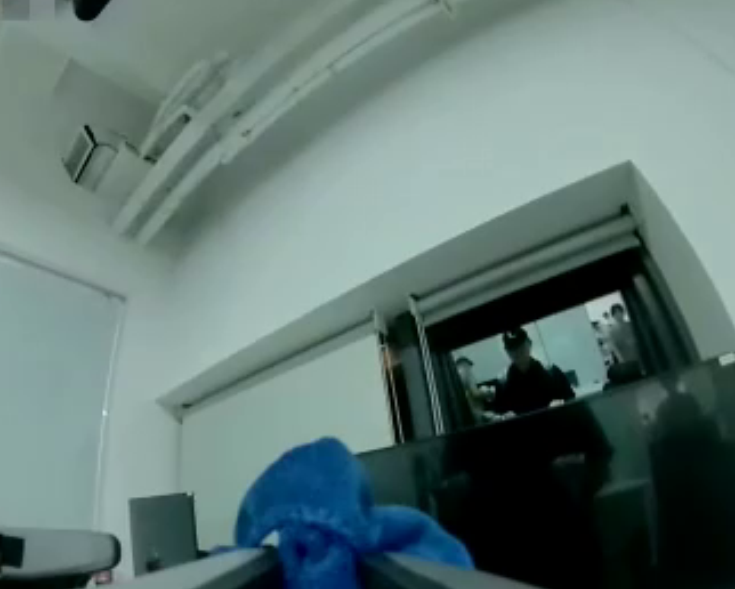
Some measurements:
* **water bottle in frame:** NO
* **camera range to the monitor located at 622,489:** 33.6 centimeters
